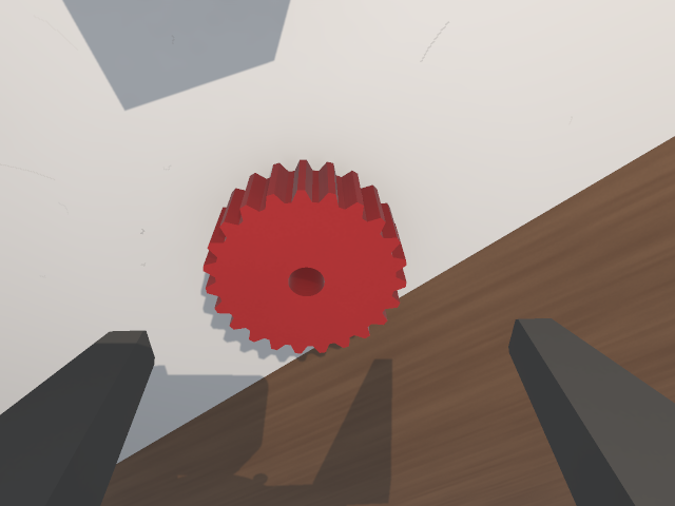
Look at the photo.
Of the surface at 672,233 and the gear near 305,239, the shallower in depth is the gear near 305,239.
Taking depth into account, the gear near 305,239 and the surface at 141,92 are two inches apart.
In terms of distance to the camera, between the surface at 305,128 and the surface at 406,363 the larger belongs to the surface at 406,363.
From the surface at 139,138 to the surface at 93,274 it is two inches.
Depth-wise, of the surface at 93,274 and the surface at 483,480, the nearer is the surface at 93,274.
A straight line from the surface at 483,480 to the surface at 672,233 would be five inches long.
